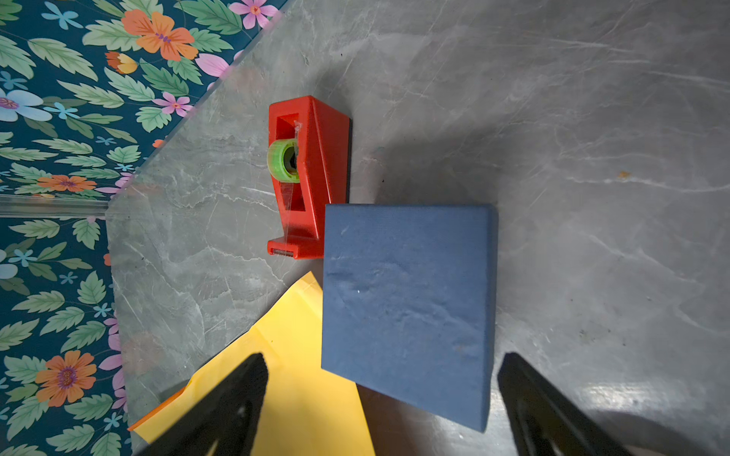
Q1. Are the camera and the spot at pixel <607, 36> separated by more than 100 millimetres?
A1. Yes.

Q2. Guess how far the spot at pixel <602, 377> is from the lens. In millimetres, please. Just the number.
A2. 184

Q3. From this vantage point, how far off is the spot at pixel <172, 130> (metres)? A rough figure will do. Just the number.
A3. 0.53

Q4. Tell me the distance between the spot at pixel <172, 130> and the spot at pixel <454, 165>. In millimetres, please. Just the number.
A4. 597

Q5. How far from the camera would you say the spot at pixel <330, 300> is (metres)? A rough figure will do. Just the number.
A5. 0.21

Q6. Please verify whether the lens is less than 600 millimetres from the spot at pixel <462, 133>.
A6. Yes.

